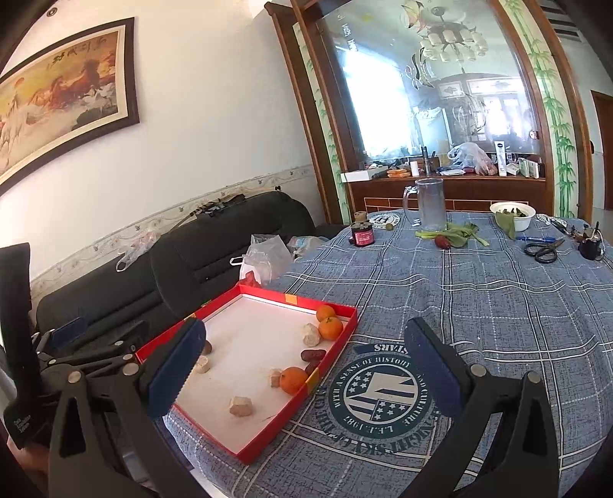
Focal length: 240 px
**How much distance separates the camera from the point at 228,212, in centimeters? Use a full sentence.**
Relative to the camera, the point at 228,212 sits at a depth of 130.6 cm.

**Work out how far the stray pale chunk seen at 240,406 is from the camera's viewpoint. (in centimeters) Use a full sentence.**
The stray pale chunk seen at 240,406 sits 20.5 cm from the camera.

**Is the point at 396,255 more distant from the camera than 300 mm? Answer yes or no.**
yes

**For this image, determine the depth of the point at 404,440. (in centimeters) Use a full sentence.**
In this image, the depth of the point at 404,440 is roughly 15.4 cm.

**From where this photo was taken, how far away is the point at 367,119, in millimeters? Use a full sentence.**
The camera sees the point at 367,119 at a depth of 1388 mm.

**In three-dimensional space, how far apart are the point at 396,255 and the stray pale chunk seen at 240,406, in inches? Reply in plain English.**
Straight-line distance, the point at 396,255 to the stray pale chunk seen at 240,406: 17.5 in.

